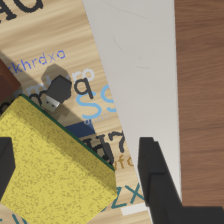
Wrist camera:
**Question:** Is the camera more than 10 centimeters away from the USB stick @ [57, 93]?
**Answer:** Yes

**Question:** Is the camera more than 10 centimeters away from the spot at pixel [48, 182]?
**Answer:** Yes

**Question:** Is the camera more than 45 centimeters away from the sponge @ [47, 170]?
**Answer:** No

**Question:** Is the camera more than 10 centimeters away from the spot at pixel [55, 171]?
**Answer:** Yes

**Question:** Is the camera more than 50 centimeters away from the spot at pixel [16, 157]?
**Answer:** No

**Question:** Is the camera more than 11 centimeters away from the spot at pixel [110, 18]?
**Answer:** Yes

